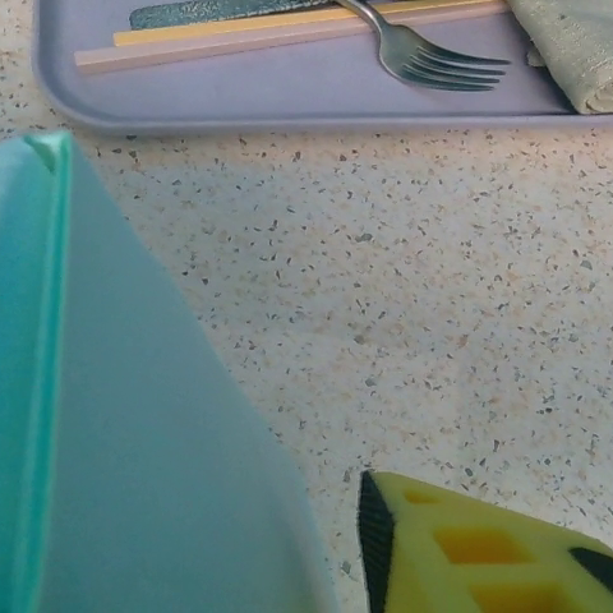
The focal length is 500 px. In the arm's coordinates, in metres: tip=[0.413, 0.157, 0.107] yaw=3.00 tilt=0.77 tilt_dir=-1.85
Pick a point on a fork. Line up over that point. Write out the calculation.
Fork: at (410, 58)
Where the gripper would land: (260, 482)
Error right in the picture ≈ 0.067 m
Error up in the picture ≈ 0.185 m
Picture right, in the arm's axes = (cos(yaw), sin(yaw)) = (cos(3.00), sin(3.00)) = (-0.990, 0.141)
Picture up, in the arm's axes = (-sin(yaw), cos(yaw)) = (-0.141, -0.990)
Move = error right × picture right + error up × picture up = 0.067 × (-0.990, 0.141) + 0.185 × (-0.141, -0.990) = (-0.092, -0.174) m
Goal = tip + move = (0.413, 0.157) + (-0.092, -0.174) = (0.321, -0.017) m
Distance to move = √((-0.092)² + (-0.174)²) = 0.197 m
Already lined up (within 0.02 m)? 0.197 ≥ 0.02, so no
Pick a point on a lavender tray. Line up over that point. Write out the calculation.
Lavender tray: at (326, 83)
Where the gripper would land: (260, 482)
Error right in the picture ≈ 0.027 m
Error up in the picture ≈ 0.171 m
Picture right, in the arm's axes = (cos(yaw), sin(yaw)) = (cos(3.00), sin(3.00)) = (-0.990, 0.141)
Picture up, in the arm's axes = (-sin(yaw), cos(yaw)) = (-0.141, -0.990)
Move = error right × picture right + error up × picture up = 0.027 × (-0.990, 0.141) + 0.171 × (-0.141, -0.990) = (-0.051, -0.165) m
Goal = tip + move = (0.413, 0.157) + (-0.051, -0.165) = (0.362, -0.008) m
Distance to move = √((-0.051)² + (-0.165)²) = 0.173 m
Already lined up (within 0.02 m)? 0.173 ≥ 0.02, so no
